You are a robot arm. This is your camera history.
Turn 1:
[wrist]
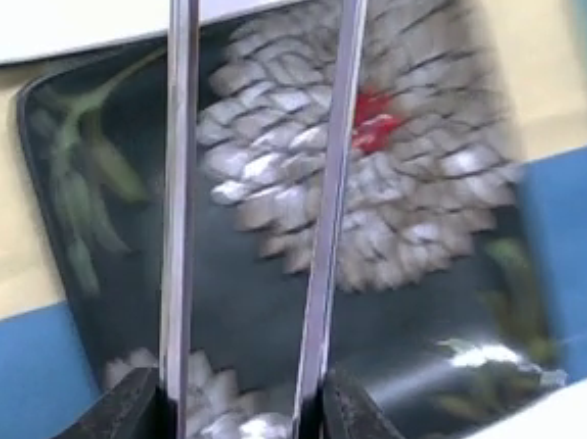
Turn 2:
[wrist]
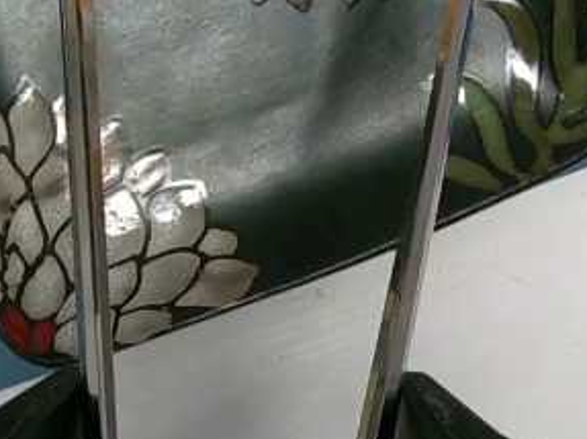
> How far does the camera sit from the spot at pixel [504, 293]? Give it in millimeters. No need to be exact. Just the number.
271
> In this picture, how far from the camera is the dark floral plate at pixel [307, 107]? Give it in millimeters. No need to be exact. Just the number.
238
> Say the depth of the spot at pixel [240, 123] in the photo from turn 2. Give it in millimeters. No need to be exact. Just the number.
236
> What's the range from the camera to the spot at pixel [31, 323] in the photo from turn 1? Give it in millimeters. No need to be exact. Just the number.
317
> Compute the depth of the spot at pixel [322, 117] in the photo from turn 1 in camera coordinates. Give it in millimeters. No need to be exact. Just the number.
342
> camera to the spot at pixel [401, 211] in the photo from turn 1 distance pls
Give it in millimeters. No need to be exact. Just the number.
350
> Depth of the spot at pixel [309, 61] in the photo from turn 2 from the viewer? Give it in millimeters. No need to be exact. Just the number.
238
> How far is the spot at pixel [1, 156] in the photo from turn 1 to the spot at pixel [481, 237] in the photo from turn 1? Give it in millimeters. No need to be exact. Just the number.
203
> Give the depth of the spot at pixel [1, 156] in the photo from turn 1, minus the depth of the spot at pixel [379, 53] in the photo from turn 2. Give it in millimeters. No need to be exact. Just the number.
74
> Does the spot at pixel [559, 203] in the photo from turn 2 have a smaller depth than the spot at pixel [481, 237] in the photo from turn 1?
Yes
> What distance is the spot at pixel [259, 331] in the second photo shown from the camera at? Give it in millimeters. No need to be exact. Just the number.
255
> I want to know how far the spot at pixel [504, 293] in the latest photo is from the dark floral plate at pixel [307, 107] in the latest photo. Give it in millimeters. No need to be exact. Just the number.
94
